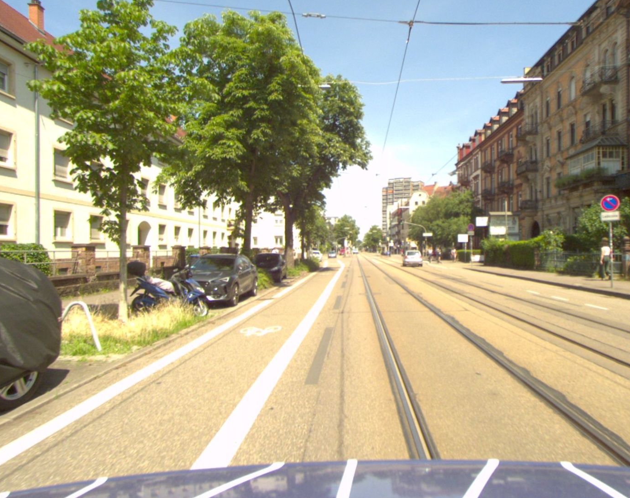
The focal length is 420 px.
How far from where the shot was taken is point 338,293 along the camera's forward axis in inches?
611

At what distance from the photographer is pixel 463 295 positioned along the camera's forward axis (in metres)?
13.9

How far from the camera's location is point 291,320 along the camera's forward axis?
33.8ft

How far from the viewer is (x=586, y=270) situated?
65.3 ft

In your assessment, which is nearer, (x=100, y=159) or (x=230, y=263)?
(x=100, y=159)

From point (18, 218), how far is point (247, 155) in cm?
1081

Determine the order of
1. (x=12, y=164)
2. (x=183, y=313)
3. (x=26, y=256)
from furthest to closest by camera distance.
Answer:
(x=12, y=164) > (x=26, y=256) > (x=183, y=313)

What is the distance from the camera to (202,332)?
369 inches

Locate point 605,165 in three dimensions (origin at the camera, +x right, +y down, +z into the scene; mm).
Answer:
(18863, -5336, 25207)

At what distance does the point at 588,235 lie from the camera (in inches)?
845

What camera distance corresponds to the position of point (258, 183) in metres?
17.9

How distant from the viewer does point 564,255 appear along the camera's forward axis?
2519 centimetres

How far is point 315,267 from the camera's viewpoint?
33.6 metres

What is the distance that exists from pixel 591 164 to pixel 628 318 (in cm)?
2178

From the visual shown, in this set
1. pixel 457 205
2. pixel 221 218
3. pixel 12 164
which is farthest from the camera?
pixel 457 205

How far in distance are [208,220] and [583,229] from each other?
32.2m

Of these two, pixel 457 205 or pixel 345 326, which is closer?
pixel 345 326

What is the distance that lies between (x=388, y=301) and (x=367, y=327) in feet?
13.6

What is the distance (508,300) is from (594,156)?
63.4 feet

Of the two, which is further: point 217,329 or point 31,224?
point 31,224

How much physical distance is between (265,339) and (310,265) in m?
24.4

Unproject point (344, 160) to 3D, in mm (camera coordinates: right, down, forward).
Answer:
(2044, -5592, 26549)

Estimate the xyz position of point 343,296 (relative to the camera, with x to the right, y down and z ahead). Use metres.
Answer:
(1.12, 1.69, 14.66)
